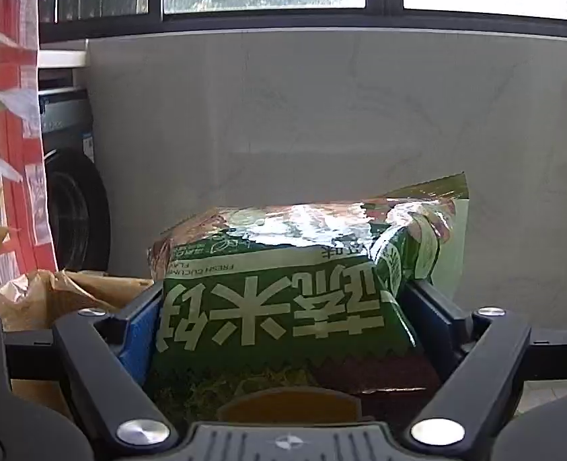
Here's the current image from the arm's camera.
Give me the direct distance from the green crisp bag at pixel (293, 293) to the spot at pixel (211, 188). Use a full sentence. Going straight from the green crisp bag at pixel (293, 293) to the spot at pixel (211, 188) covers 144.1 centimetres.
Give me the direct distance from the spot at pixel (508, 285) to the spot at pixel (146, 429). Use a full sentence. Going straight from the spot at pixel (508, 285) to the spot at pixel (146, 429) covers 166.2 centimetres.
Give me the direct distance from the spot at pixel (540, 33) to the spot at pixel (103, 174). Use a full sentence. Going straight from the spot at pixel (540, 33) to the spot at pixel (103, 174) covers 148.8 centimetres.
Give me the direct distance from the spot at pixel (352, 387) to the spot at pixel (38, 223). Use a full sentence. Going straight from the spot at pixel (352, 387) to the spot at pixel (38, 223) covers 85.9 centimetres.
